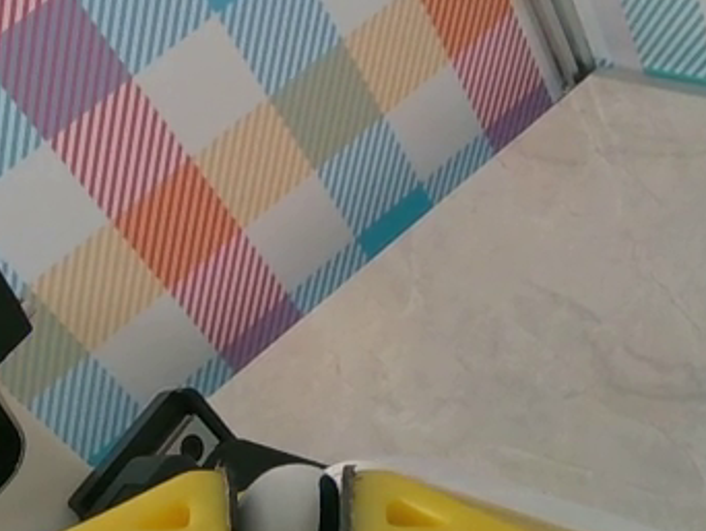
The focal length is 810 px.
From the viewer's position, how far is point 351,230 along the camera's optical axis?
0.801 metres

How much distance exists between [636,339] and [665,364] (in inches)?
1.10

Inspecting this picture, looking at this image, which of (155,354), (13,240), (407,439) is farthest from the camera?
(155,354)

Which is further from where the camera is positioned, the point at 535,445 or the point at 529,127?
the point at 529,127

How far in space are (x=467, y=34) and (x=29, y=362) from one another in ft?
1.669

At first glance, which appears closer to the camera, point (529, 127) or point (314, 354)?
point (314, 354)

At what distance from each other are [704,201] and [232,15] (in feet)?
1.296

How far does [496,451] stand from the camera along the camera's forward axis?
535 mm

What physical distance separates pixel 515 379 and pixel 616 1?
15.26 inches

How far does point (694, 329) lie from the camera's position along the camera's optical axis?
21.02 inches

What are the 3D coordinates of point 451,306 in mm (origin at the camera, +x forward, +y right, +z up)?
(652, 76, -32)

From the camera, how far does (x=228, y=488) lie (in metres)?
0.086

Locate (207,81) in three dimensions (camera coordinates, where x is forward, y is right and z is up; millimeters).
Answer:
(675, -124, 156)

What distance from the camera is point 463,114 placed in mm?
823

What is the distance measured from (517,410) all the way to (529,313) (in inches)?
3.37

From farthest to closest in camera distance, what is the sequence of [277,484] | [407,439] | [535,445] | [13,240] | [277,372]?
[277,372]
[13,240]
[407,439]
[535,445]
[277,484]

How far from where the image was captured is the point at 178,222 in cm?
70.5

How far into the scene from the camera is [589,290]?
0.599 meters

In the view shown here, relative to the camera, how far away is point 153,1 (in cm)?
62.9

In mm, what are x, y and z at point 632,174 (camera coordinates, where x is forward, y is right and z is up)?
(668, 222, 74)

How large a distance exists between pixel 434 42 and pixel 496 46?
75 millimetres

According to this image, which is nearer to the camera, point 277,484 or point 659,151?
point 277,484

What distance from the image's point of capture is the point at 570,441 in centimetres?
51.6
